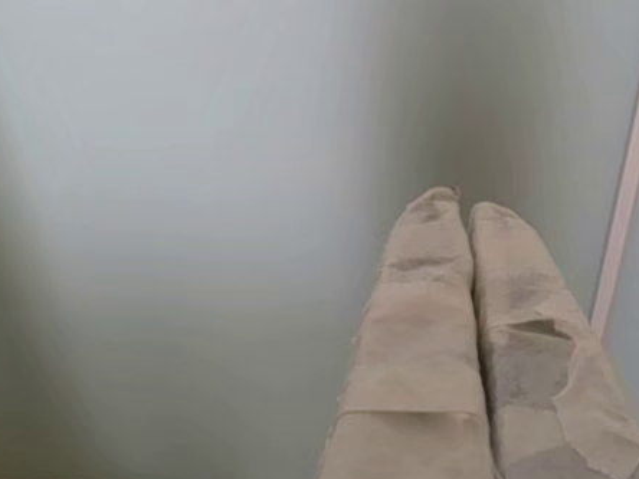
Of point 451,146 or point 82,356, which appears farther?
point 82,356

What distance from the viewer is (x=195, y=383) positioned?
2.517 ft

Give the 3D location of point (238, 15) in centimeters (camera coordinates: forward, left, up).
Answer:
(56.5, 4.7, 13.3)

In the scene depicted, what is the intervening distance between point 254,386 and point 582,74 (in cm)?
36.7

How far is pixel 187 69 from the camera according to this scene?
0.593 meters

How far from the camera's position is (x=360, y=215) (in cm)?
64.3

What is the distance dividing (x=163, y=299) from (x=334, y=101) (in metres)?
0.221

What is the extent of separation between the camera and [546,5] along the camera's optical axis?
1.754 ft

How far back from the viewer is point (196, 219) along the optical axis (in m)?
0.663

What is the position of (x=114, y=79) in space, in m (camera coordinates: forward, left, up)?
(0.602, 0.128, 0.100)

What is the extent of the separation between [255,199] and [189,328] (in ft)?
0.462

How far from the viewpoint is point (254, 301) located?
70.5 centimetres

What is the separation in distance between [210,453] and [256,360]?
0.130m

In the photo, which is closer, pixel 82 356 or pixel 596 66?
pixel 596 66

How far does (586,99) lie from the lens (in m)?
0.568

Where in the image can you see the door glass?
(26, 118)

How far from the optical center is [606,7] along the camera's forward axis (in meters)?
0.531
